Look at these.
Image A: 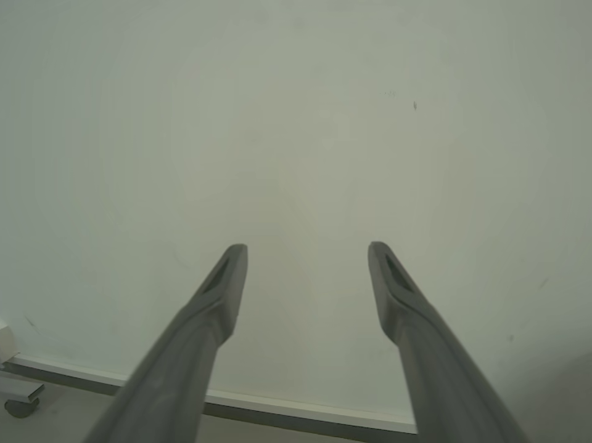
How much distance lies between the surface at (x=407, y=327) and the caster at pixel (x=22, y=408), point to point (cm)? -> 90.9 cm.
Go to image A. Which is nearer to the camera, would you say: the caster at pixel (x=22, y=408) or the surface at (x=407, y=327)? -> The surface at (x=407, y=327).
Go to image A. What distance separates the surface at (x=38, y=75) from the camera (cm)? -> 52.1 cm.
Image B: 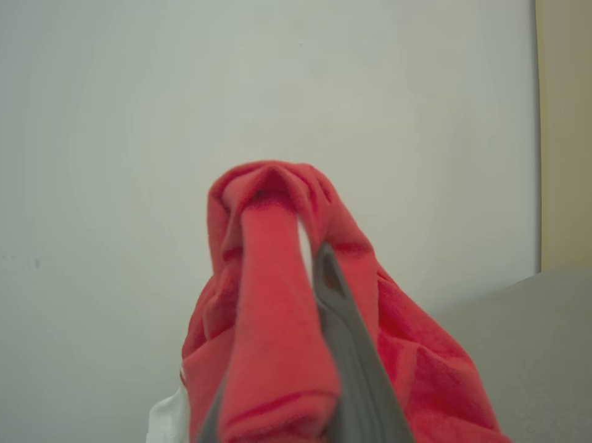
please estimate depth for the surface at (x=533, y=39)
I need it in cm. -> 80.3 cm.
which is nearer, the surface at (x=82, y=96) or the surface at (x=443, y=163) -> The surface at (x=82, y=96).
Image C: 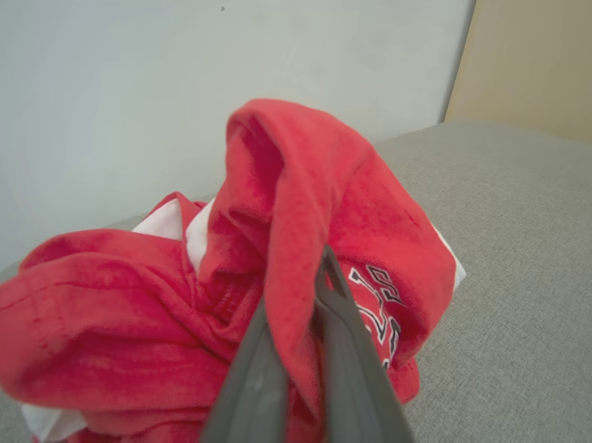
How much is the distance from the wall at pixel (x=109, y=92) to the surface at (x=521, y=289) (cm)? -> 46.7 cm.
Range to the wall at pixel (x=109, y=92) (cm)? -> 37.5 cm.
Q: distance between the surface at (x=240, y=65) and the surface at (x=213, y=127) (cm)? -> 9.7 cm.
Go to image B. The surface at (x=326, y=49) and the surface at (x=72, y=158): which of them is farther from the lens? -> The surface at (x=326, y=49).
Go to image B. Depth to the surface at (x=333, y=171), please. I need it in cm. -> 60.8 cm.
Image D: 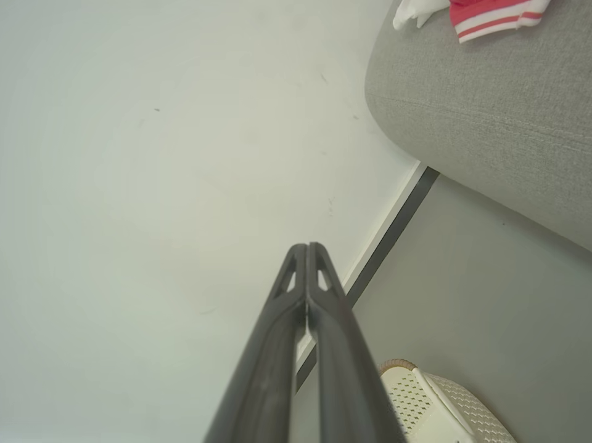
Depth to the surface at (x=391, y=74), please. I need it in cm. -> 37.3 cm.
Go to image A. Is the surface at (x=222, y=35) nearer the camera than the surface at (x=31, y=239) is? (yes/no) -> Yes.
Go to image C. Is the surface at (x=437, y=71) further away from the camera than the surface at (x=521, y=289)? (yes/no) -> Yes.
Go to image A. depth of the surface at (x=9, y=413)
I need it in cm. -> 64.8 cm.
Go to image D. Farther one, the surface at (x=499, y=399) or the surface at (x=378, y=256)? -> The surface at (x=378, y=256).
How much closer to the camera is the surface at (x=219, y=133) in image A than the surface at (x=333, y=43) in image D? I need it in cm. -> 8.2 cm.
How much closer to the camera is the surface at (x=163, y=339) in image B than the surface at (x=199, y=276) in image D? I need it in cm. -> 14.0 cm.
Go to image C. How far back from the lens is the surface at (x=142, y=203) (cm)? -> 46.1 cm.
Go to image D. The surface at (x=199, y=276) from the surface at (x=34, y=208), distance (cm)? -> 30.0 cm.
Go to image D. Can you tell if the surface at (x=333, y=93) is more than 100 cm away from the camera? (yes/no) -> No.
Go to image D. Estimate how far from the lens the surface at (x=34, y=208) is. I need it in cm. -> 54.1 cm.
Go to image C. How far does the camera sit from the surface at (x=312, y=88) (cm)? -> 55.5 cm.
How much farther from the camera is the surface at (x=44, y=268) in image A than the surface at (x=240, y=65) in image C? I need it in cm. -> 17.8 cm.
